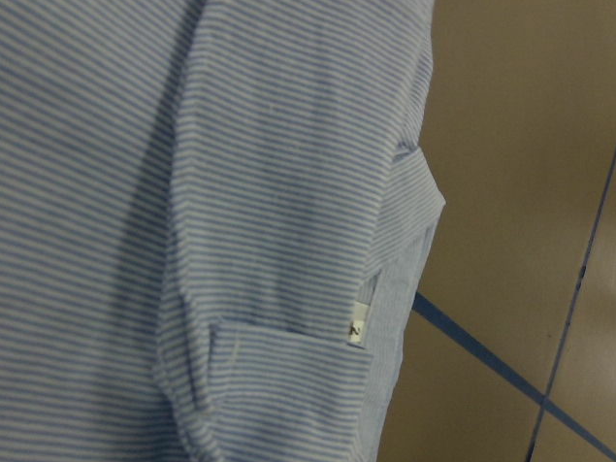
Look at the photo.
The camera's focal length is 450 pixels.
Q: What distance is there between the label @ x=356, y=333 and the surface at x=451, y=25 in centimetres?
A: 17.3 cm
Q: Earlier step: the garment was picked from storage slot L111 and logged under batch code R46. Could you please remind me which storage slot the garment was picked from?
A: Slot L111
Q: Next, the distance between the surface at x=84, y=256 and the surface at x=590, y=86. Use centimetres.
A: 43.6 cm
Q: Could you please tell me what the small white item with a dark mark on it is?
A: A clothing label
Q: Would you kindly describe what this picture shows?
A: It shows a close-up of a blue and white striped garment, with a small white label, lying on a brownish surface crossed by dark lines.
Q: Does the surface at x=33, y=143 or the surface at x=480, y=214 sit farther from the camera?
A: the surface at x=480, y=214
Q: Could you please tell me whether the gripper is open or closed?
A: The gripper isn't visible in this photo, so I can't tell whether it is open or closed.
Q: What distance is the label @ x=356, y=333 from the camera at in centimetres?
A: 21.1 cm
